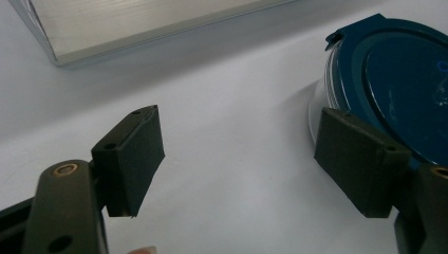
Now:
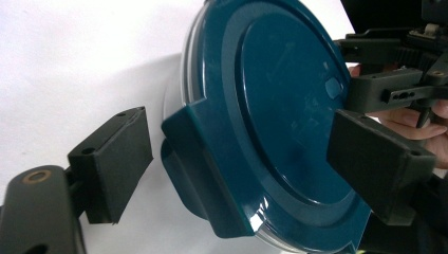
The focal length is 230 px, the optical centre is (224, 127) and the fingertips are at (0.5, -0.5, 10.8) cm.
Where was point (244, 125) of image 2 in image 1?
[381, 124]
